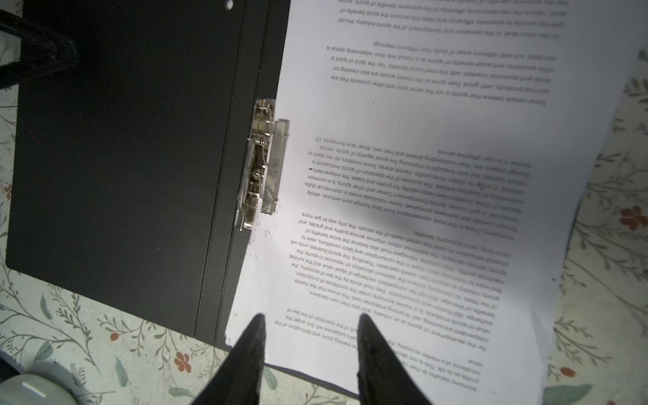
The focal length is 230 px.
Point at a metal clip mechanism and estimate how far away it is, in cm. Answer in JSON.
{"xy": [268, 132], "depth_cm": 18.2}
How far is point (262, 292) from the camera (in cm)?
18.6
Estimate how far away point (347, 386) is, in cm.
18.0
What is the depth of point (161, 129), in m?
0.202
